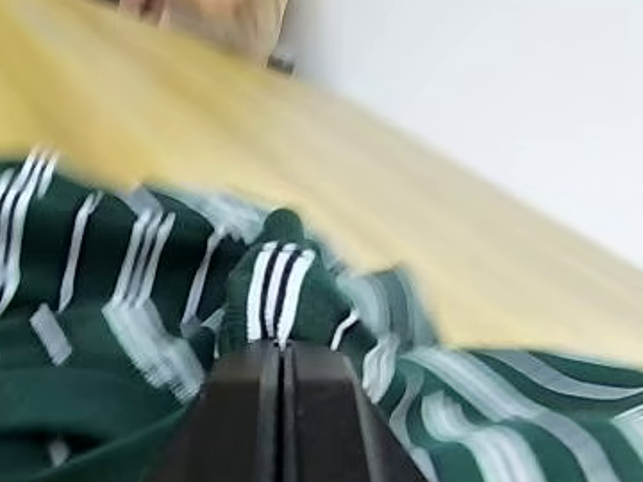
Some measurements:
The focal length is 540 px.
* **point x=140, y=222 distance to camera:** 15.6 centimetres
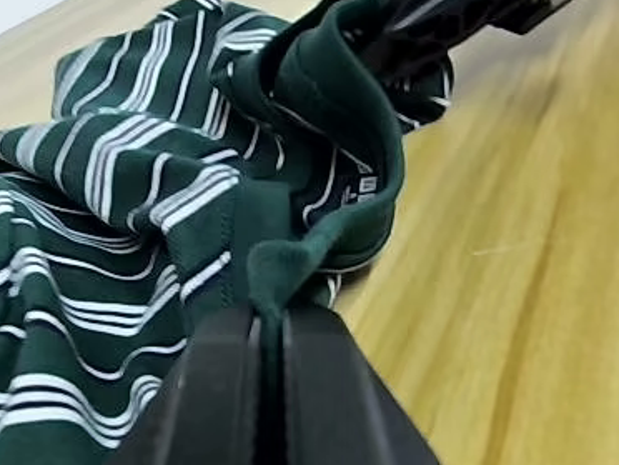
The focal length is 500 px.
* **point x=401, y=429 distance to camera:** 6.4 centimetres
